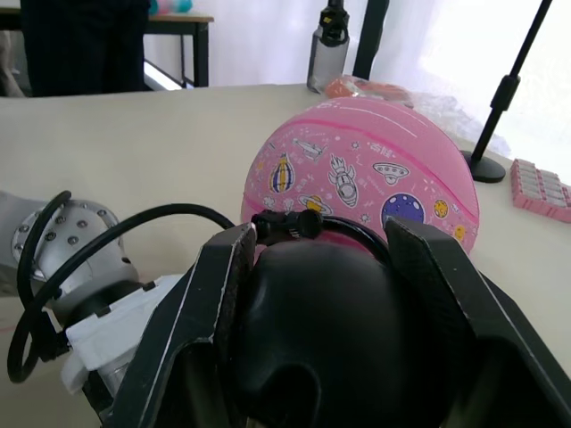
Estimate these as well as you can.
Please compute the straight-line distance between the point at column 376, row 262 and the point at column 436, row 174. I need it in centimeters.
15.4 cm.
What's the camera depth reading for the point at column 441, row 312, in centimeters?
6.4 cm.
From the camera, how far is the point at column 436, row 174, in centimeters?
21.2 cm.
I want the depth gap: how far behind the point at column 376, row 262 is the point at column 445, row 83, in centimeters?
75.6 cm.
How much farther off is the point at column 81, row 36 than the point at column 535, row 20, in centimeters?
48.0 cm.
